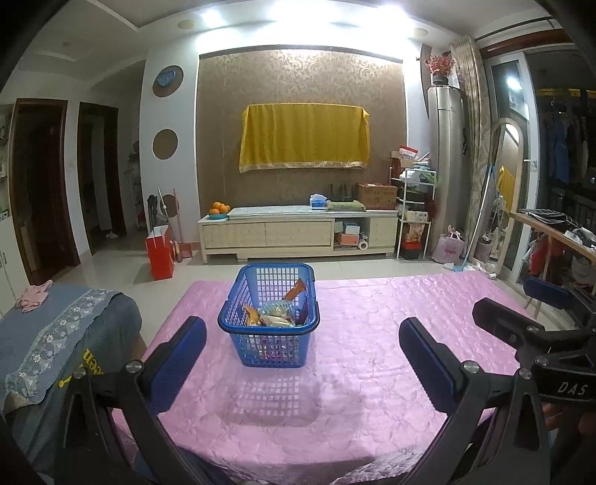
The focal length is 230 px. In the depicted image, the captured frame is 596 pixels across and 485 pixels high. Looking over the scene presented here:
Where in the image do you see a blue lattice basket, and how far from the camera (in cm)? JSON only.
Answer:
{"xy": [269, 316], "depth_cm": 50.6}

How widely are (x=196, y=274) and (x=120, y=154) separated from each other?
8.494ft

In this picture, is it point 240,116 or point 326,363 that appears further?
point 240,116

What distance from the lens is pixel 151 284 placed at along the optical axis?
1.51 metres

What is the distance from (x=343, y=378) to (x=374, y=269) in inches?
57.54

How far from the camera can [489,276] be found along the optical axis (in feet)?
4.85

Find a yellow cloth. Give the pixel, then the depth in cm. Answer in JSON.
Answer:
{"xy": [304, 137], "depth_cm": 182.1}

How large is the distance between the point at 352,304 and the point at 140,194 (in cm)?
345.0

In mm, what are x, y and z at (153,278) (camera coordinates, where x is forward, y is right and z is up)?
(1601, -1230, -226)

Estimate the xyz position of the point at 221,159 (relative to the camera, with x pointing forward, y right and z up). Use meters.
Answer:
(1.921, -0.749, 0.849)

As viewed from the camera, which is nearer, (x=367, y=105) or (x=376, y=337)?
(x=376, y=337)

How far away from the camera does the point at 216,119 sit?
5.796 feet

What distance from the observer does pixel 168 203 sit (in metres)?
1.94

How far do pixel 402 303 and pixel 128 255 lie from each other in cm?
267.6

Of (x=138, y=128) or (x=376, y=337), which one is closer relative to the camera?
(x=376, y=337)

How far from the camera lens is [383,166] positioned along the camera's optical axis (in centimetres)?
202.2

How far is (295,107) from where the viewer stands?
1720 mm

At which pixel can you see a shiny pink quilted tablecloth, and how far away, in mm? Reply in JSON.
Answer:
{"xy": [373, 335], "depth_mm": 495}

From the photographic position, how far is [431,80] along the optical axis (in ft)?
5.19

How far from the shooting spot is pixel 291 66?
5.316 feet
